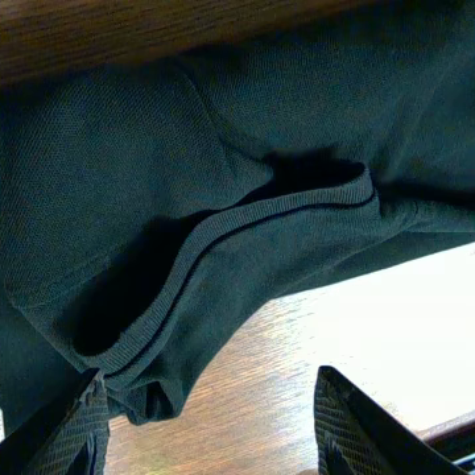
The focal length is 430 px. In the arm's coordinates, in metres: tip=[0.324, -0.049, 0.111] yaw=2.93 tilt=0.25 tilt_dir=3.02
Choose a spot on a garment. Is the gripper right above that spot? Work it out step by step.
Garment: pixel (126, 199)
Where the gripper would land: (157, 232)
Gap right in the picture ≈ -0.011 m
Gap up in the picture ≈ 0.016 m
Picture right, in the arm's axes = (cos(yaw), sin(yaw)) = (cos(2.93), sin(2.93)) = (-0.978, 0.210)
Picture up, in the arm's axes = (-sin(yaw), cos(yaw)) = (-0.210, -0.978)
Move = gap right · picture right + gap up · picture up = -0.011 · (-0.978, 0.210) + 0.016 · (-0.210, -0.978) = (0.007, -0.018) m
Goal = tip + move = (0.324, -0.049) + (0.007, -0.018) = (0.331, -0.067) m
Length of the move = √(0.007² + (-0.018)²) = 0.019 m
Lined up (within 0.02 m)? 0.019 < 0.02, so yes
